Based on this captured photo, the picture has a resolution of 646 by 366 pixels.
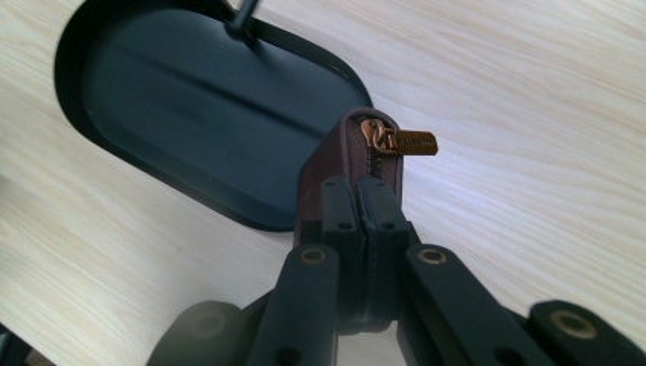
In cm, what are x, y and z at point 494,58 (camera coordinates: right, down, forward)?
(13.8, -10.0, 26.5)

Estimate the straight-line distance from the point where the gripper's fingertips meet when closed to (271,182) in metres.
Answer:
0.178

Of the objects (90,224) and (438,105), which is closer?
(438,105)

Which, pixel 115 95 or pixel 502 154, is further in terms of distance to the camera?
pixel 115 95

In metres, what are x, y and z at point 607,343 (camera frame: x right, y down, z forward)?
(0.044, 0.025, 0.051)

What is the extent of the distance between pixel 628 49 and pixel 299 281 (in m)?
0.326

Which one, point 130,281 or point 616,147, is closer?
point 616,147

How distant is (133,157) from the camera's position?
30.3 cm

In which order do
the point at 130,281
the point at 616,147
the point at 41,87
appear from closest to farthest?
the point at 616,147 → the point at 130,281 → the point at 41,87

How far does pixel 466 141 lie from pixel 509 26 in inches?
3.90

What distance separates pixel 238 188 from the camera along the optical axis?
0.940 ft

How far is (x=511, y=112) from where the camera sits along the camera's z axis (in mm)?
261

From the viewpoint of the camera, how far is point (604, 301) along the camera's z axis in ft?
0.802

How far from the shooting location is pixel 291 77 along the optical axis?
0.933 feet

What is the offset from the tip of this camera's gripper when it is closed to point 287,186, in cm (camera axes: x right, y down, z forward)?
(-3.9, -0.3, 16.8)

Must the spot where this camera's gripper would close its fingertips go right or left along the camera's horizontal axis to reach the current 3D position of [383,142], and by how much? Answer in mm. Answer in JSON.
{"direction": "right", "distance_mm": 18}

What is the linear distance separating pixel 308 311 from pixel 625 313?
0.301 meters

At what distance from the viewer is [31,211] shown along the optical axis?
1.031 ft

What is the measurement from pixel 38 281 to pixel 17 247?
0.130 ft

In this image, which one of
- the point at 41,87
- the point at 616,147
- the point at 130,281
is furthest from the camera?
the point at 41,87

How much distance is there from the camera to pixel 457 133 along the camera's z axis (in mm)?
266

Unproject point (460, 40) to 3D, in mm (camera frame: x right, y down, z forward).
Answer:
(113, -116, 270)

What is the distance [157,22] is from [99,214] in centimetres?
18.6

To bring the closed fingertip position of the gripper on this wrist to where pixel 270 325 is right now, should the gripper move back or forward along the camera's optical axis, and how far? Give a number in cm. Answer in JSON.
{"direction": "back", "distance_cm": 5.9}

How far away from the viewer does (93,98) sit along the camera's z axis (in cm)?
31.3

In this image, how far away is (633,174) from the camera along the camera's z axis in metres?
0.247

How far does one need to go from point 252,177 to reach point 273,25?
13.7cm
